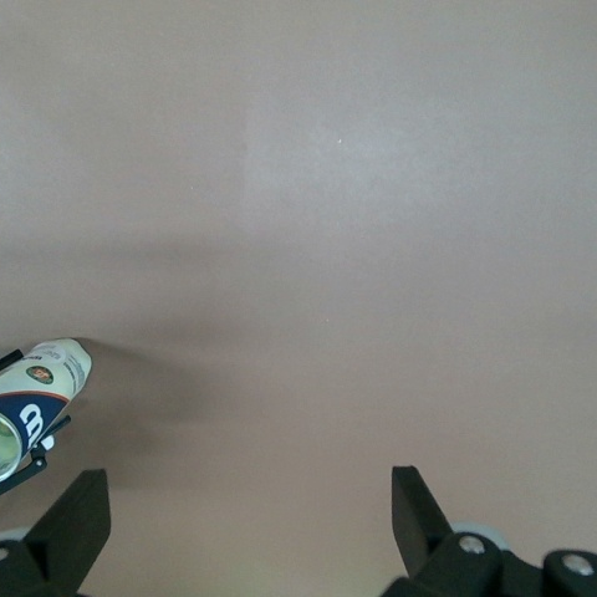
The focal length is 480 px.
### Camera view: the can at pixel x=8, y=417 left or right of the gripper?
left

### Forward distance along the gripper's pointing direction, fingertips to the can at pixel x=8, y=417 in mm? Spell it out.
two hundred fifty-one millimetres

